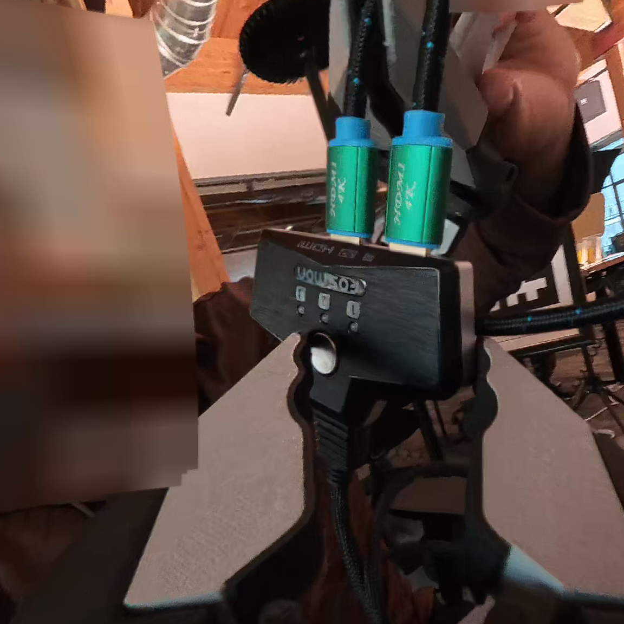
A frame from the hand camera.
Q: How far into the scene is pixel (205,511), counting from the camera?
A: 75 millimeters
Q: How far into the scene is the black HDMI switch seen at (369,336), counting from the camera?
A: 128 millimeters
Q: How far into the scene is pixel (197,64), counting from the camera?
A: 3824 millimeters
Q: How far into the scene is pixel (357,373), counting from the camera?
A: 132 millimeters
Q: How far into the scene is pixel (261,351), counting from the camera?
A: 470 millimeters
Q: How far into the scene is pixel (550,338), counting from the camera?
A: 748 millimeters
